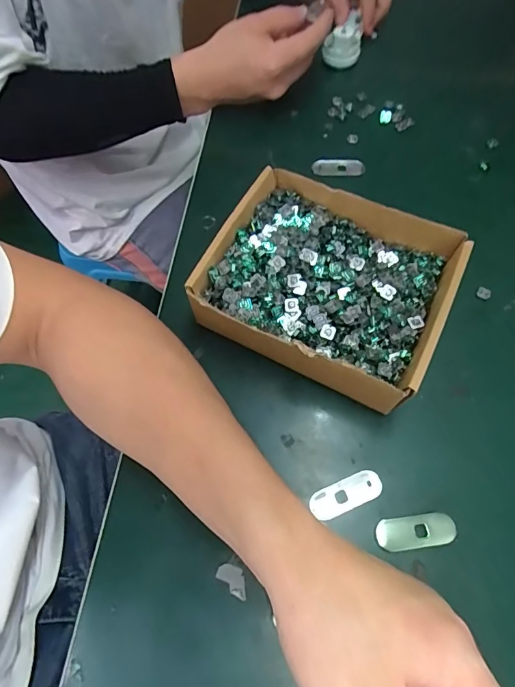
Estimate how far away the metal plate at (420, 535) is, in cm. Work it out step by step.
Edge pixels: (375, 538), (456, 527)
Actual size: about 5.1 cm
Size in the image = sqrt((456 - 375)^2 + (538 - 527)^2) = 82 px
Focal length: about 410 px
Distance from the camera = focal length * actual size / size in the image = 410 * 5.1 / 82 = 25.5 cm
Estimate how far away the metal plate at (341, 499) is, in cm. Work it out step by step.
Edge pixels: (311, 512), (380, 479)
Actual size: about 5.0 cm
Size in the image = sqrt((380 - 311)^2 + (512 - 479)^2) = 76 px
Distance from the camera = focal length * actual size / size in the image = 410 * 5.0 / 76 = 27.0 cm
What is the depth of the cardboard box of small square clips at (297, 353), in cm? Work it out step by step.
Edge pixels: (222, 224), (443, 331)
Actual size: about 18.6 cm
Size in the image = sqrt((443 - 222)^2 + (331 - 224)^2) = 246 px
Distance from the camera = focal length * actual size / size in the image = 410 * 18.6 / 246 = 31.0 cm
